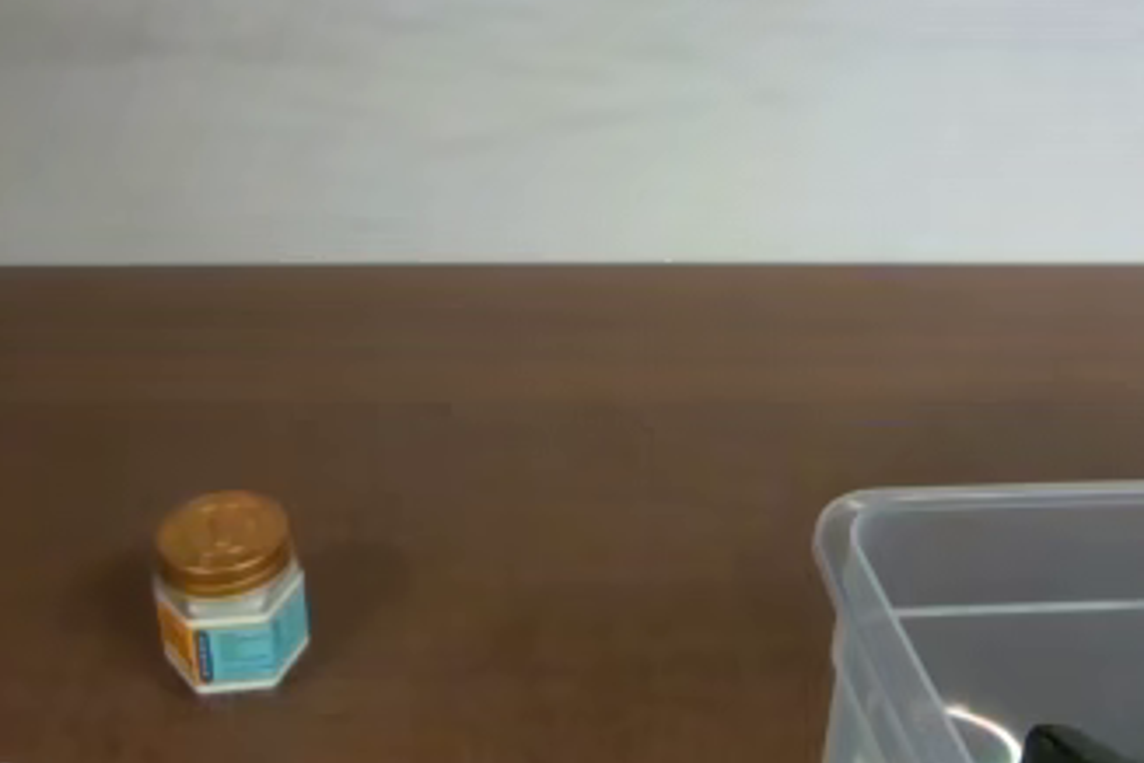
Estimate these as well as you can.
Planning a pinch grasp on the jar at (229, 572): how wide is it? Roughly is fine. 4 cm
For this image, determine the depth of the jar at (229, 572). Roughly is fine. 32 cm
